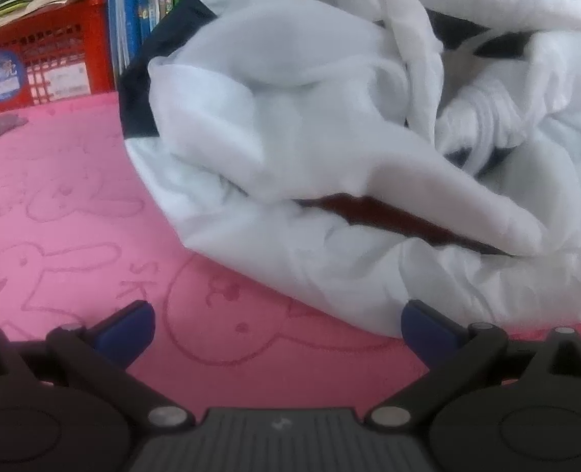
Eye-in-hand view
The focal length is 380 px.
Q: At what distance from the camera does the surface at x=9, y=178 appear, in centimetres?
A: 26.6
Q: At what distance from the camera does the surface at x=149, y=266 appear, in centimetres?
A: 18.8
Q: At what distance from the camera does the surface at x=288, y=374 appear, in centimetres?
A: 14.1
